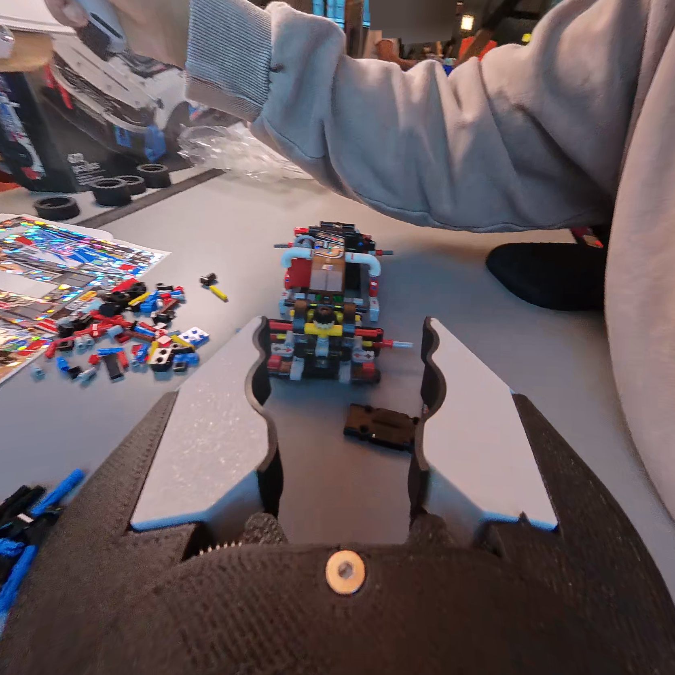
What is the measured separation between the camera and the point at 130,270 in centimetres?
33.0

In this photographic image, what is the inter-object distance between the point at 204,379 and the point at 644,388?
0.905ft

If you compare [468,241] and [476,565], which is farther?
[468,241]

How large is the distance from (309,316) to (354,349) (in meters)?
0.04

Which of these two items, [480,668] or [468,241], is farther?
[468,241]

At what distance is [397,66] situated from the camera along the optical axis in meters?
0.30

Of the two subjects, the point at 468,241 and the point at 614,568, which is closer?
the point at 614,568

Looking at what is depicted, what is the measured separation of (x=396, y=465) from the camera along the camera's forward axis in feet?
0.63

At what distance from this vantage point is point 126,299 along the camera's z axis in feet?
0.93

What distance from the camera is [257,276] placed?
0.34 metres

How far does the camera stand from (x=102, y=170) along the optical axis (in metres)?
0.48

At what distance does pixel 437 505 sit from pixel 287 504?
12.5cm

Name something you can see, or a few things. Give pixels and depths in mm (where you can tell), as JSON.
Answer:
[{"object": "partly built lego car chassis", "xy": [325, 318], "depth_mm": 203}, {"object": "shiny sticker sheet", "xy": [22, 280], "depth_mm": 295}, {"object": "grey table", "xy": [488, 357]}]

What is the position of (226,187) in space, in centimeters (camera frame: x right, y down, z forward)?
(-17.6, -23.6, 53.4)

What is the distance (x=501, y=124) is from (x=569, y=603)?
34.6cm

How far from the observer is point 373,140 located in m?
0.30

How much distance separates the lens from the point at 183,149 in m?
0.53

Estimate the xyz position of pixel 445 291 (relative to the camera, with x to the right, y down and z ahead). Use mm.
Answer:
(116, -49, 348)
